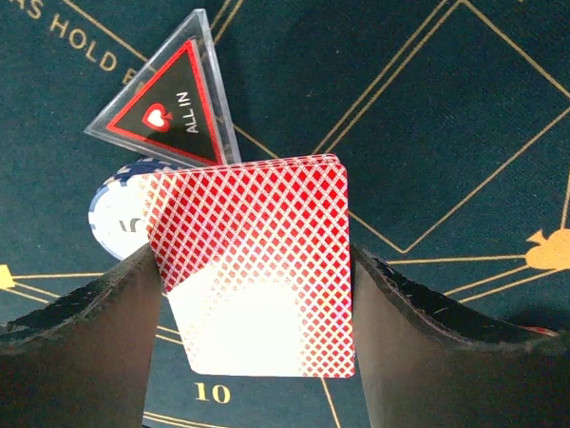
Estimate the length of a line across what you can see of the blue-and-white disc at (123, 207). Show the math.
Real span ≈ 4.2 cm
Edge pixels: (106, 251), (143, 159)
Apparent span = √((143 − 106)² + (251 − 159)²) = 99 px
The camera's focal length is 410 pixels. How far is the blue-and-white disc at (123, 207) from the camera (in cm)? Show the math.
Depth = focal length × real span ÷ apparent span = 410 × 4.2 ÷ 99 = 17.4 cm
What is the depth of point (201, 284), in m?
0.135
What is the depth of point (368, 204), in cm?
18.2
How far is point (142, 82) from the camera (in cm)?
16.4
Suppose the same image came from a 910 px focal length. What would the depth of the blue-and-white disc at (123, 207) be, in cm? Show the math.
Depth = focal length × real span ÷ apparent span = 910 × 4.2 ÷ 99 = 38.6 cm
